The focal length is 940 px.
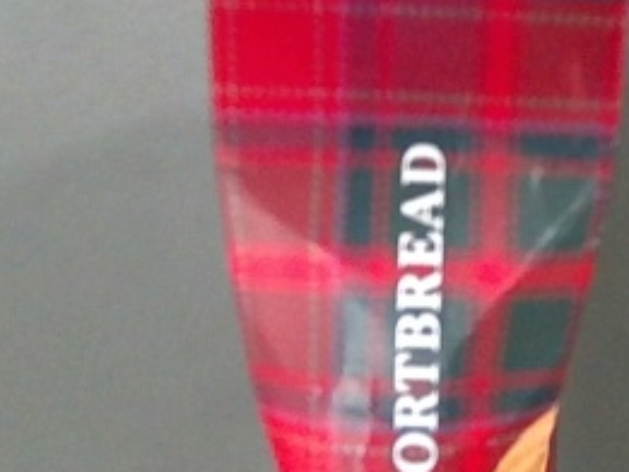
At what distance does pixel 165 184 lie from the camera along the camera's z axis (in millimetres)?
317

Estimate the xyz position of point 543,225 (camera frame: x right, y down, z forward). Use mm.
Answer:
(24, -1, 96)

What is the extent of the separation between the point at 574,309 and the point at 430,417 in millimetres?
20

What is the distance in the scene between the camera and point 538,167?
0.10 m

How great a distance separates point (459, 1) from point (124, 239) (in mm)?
245

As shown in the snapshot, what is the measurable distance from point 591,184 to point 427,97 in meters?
0.02

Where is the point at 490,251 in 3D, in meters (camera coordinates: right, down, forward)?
(0.018, 0.002, 0.096)

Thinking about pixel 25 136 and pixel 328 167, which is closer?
pixel 328 167

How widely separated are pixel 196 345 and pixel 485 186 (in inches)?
9.71

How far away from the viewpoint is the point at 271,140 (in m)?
0.10

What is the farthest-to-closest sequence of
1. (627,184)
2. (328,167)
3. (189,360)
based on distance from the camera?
(189,360) → (627,184) → (328,167)

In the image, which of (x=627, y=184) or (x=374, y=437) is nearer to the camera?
(x=374, y=437)

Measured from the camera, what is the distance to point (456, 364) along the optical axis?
9.8 centimetres

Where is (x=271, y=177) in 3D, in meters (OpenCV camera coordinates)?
(-0.004, -0.006, 0.098)

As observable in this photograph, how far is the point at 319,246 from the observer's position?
3.83 inches

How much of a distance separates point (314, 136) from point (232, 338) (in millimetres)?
240

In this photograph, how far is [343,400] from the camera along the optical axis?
99mm

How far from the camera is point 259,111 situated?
9.7cm

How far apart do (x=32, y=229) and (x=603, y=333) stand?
194 millimetres

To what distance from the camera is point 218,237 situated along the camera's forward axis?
0.32m

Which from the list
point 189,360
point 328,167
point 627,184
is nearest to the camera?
point 328,167

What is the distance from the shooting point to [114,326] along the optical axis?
1.090 feet
